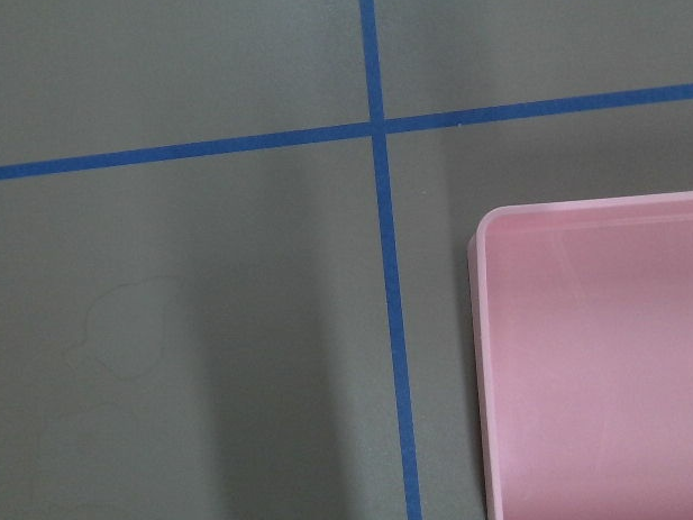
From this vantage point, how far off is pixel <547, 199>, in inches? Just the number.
14.0
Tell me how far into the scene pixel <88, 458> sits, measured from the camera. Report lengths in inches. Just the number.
15.3
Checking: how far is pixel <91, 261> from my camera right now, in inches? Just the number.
15.2
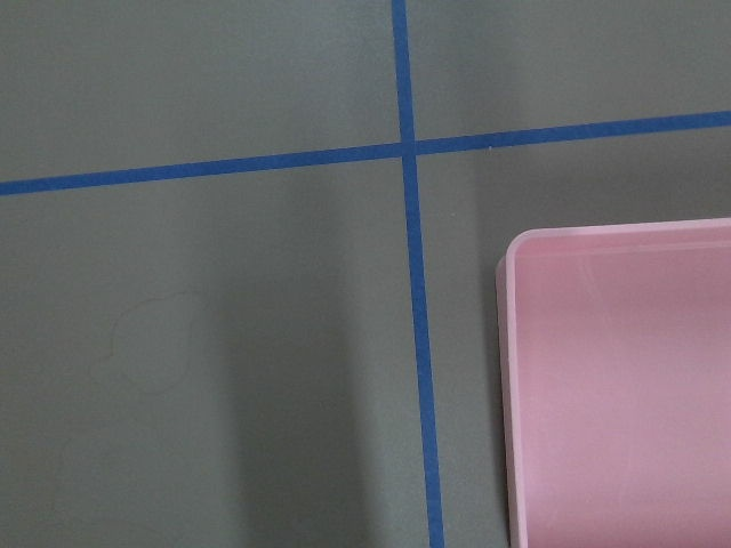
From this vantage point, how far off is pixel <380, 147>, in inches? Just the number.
14.7
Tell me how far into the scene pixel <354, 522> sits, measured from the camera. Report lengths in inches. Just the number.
14.8
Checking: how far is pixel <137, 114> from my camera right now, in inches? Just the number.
15.4
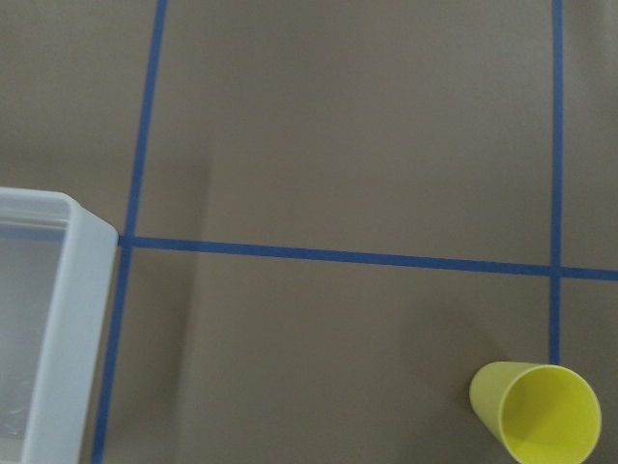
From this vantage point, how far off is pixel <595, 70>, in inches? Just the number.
17.5
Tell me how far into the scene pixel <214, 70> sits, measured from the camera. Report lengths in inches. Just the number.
17.0
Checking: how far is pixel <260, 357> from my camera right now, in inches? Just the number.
15.8
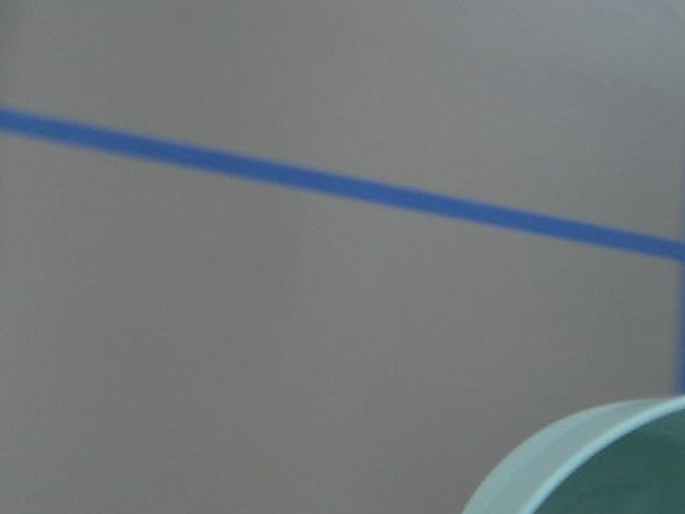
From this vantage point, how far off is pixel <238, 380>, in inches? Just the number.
12.6
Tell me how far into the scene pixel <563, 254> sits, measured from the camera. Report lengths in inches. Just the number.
13.8
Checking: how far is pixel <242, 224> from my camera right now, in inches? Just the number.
12.9
